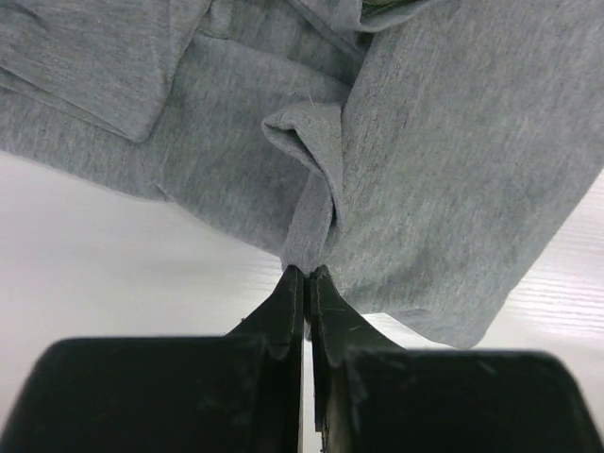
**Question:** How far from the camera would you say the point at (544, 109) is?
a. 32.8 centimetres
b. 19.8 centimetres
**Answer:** b

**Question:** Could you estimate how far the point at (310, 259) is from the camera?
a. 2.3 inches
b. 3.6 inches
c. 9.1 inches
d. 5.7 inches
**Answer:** d

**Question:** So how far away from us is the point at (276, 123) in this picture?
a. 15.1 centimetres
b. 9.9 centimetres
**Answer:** a

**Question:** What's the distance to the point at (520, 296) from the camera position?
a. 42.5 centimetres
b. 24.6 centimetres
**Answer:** b

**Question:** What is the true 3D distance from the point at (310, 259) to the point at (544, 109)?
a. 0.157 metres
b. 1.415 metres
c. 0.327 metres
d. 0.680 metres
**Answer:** a

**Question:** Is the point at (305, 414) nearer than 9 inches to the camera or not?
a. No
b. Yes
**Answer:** b

